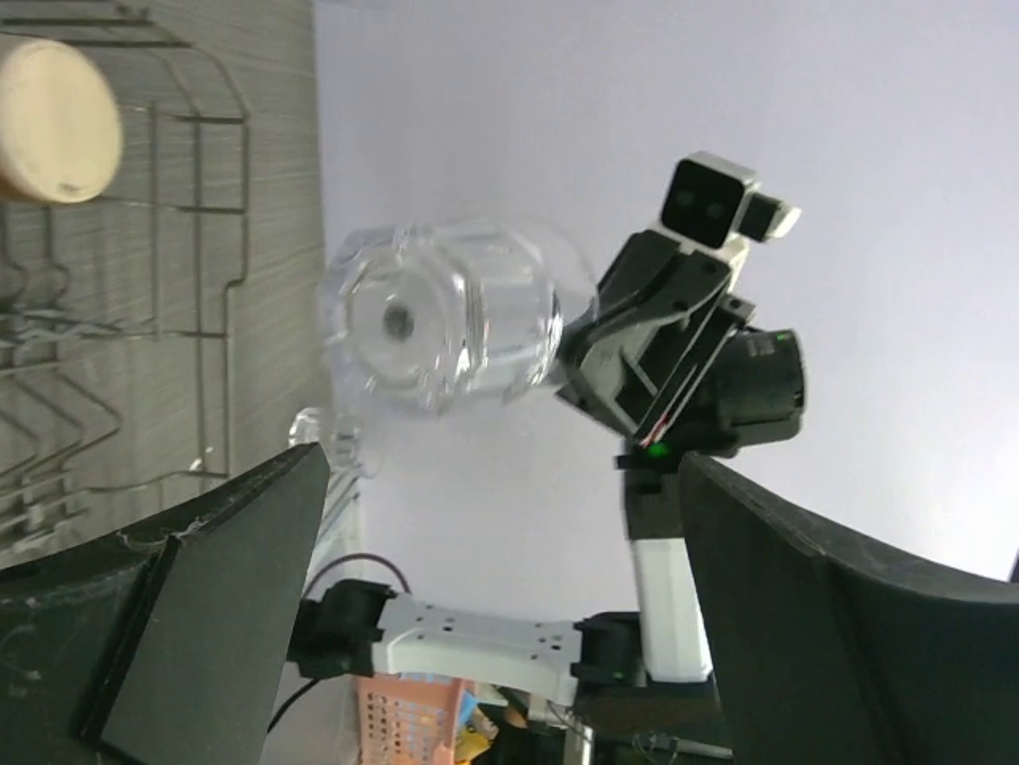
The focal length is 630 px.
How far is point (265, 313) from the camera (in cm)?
62.3
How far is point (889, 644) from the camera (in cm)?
6.6
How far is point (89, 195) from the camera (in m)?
0.28
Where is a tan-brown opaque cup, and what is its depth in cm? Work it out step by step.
Location: (61, 134)
Opposite edges: (62, 43), (62, 203)
Apparent size = 203 - 43 = 160 px
Real size: about 6.4 cm
Depth = focal length * real size / apparent size = 630 * 6.4 / 160 = 25.2 cm
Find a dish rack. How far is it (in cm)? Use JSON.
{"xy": [121, 282], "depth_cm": 42.7}
